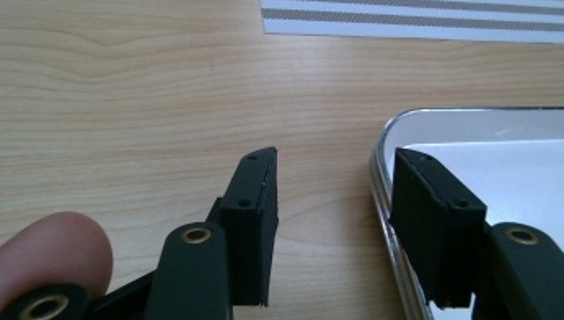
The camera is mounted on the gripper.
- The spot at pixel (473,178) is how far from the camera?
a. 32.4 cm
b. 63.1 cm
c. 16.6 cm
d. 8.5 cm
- c
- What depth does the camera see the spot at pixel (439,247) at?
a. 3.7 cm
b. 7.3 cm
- b
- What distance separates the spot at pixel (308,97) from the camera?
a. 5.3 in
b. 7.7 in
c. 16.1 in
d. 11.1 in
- b
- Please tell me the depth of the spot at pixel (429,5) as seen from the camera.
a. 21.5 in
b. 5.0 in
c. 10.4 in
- c
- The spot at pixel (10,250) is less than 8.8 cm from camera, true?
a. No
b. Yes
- b
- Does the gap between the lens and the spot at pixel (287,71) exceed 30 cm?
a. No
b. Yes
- a
